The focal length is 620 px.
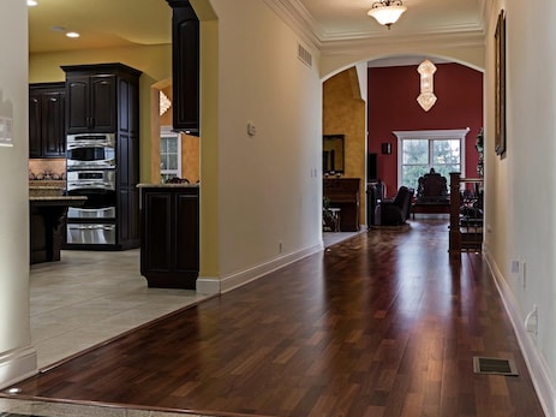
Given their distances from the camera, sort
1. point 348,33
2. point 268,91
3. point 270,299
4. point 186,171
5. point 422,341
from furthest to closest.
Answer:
point 186,171 > point 348,33 > point 268,91 > point 270,299 > point 422,341

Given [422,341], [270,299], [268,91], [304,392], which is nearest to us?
[304,392]

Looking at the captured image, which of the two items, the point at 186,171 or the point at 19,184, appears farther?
the point at 186,171

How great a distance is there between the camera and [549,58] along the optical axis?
2426mm

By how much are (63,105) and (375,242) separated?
545 cm

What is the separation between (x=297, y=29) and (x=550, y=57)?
5.78m

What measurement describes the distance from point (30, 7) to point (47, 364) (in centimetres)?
611

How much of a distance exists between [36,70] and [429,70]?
21.7ft

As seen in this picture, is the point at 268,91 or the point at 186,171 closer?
the point at 268,91

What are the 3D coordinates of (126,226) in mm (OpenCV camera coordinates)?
(-2289, 272, 9410)

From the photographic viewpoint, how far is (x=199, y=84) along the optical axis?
17.4 ft

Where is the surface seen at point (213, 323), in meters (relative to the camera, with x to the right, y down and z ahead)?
(-0.42, 0.75, 4.06)

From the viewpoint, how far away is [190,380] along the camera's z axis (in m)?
2.82

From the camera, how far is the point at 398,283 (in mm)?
5797

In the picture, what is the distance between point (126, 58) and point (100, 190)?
2250 millimetres

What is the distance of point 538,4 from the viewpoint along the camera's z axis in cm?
277

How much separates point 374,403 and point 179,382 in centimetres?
87

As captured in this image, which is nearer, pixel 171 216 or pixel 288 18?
pixel 171 216

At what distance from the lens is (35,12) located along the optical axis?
7974 mm

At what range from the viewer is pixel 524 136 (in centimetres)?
343

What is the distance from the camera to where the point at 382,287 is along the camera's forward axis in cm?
553

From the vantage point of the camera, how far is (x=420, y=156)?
17.4 meters

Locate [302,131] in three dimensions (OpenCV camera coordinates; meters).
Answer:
(0.32, -1.01, 8.21)
